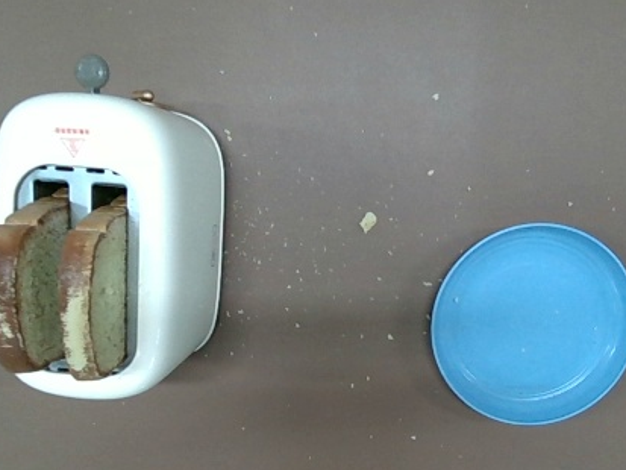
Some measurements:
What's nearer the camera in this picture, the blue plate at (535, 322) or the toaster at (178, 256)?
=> The toaster
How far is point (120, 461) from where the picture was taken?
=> Approx. 61.0 centimetres
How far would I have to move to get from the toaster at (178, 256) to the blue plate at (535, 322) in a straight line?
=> Approx. 34.6 centimetres
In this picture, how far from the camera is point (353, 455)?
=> Approx. 59.0 centimetres
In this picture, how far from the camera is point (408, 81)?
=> Approx. 55.5 centimetres
